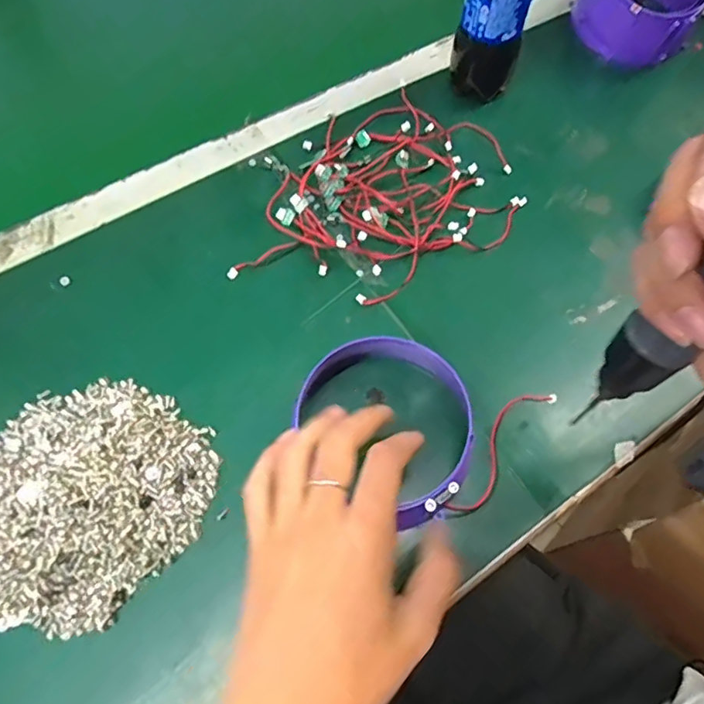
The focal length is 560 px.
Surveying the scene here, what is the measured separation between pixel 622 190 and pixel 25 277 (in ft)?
1.691

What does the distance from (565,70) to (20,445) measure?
0.615m

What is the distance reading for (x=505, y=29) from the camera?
46.0 cm

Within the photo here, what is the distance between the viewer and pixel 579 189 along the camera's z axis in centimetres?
49.2

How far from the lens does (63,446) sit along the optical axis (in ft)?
1.253

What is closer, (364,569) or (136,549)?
(364,569)

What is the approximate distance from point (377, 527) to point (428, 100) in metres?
0.429

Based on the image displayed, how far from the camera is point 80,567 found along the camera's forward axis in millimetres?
361

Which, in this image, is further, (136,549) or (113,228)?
(113,228)

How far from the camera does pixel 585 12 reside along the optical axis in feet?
1.804

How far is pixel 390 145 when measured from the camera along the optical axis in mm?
503

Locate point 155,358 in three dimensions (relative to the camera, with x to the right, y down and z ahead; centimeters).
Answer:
(-15.3, 0.4, 44.9)

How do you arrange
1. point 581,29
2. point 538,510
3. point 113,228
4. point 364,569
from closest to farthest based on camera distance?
point 364,569, point 538,510, point 113,228, point 581,29

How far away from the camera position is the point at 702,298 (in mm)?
194

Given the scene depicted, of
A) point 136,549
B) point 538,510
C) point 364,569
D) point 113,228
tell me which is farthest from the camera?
point 113,228

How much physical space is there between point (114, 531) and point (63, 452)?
63 mm

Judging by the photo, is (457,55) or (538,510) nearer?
(538,510)

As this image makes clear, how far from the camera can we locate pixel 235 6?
872mm

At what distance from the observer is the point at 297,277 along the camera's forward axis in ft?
1.490

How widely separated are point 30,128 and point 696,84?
1079mm

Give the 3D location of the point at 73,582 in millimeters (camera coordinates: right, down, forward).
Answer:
(-169, 140, 359)

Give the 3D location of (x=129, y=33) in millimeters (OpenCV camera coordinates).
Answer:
(-372, -536, 938)

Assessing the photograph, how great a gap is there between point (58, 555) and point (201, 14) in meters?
0.878
